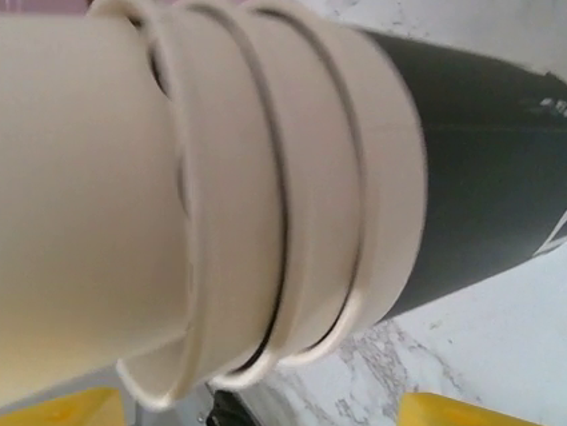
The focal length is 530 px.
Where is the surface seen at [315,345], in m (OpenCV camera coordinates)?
(0.006, 0.026, 0.105)

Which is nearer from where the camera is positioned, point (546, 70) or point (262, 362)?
point (262, 362)

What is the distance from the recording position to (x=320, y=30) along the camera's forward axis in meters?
0.09

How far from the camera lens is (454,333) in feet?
0.73

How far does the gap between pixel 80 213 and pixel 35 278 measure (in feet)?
0.03

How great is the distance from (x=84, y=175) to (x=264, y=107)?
0.03m

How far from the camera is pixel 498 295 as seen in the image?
204 millimetres

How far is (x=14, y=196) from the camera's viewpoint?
6.4 centimetres

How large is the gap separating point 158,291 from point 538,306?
15.8 cm

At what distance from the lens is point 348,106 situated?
8.8 cm

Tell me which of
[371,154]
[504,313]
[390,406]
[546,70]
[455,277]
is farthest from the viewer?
[390,406]

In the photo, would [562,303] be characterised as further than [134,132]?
Yes

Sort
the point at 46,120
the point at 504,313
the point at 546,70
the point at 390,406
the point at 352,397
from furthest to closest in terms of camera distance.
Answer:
the point at 352,397 > the point at 390,406 > the point at 504,313 > the point at 546,70 > the point at 46,120

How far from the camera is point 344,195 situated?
0.09 m

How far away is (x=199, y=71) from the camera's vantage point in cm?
7.5

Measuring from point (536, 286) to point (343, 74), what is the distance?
0.454ft

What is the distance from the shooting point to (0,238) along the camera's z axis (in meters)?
0.06

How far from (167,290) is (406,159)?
4.7 centimetres

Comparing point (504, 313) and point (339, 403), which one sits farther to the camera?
point (339, 403)

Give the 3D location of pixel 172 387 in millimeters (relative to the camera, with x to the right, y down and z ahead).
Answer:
(-20, 31, 91)

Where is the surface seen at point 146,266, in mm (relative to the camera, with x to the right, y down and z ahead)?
(-20, 8, 76)

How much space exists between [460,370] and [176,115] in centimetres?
19.1

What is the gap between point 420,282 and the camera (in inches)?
4.44
